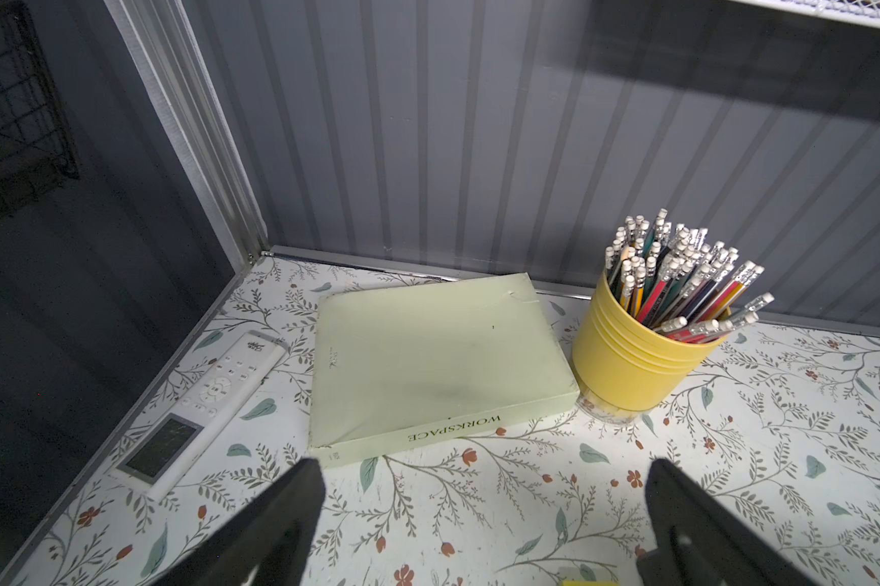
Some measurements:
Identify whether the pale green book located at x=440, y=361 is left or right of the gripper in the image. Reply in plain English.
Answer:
The pale green book located at x=440, y=361 is positioned to the gripper's left.
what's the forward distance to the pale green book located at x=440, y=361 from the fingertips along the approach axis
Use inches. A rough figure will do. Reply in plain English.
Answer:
The approach-axis offset between the TCP and the pale green book located at x=440, y=361 is 9 in.
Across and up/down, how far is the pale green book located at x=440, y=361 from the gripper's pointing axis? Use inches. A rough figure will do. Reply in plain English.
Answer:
In the gripper's own frame, pointing the fingers straight at the pale green book located at x=440, y=361 calls for a shift of 2 in left and 6 in down.
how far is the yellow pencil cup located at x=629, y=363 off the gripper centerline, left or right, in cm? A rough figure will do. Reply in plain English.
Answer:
Lining my fingers up with the yellow pencil cup located at x=629, y=363 takes a sideways move of 13 cm right.
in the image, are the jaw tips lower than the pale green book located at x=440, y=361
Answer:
Yes.
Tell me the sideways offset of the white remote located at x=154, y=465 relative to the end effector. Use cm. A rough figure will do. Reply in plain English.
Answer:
The lateral shift required before the jaws line up with the white remote located at x=154, y=465 is 29 cm left.
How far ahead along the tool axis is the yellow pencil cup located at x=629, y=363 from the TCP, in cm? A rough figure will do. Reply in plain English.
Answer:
Projected onto the approach axis, the distance from the fingertips to the yellow pencil cup located at x=629, y=363 comes to 18 cm.
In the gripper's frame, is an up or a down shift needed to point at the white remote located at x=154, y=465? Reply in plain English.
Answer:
In the gripper's own frame, the vertical direction toward the white remote located at x=154, y=465 is down.
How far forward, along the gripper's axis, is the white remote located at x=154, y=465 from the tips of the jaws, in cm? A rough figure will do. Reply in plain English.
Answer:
Measured along the approach axis, the fingertips are short of the white remote located at x=154, y=465 by 13 cm.
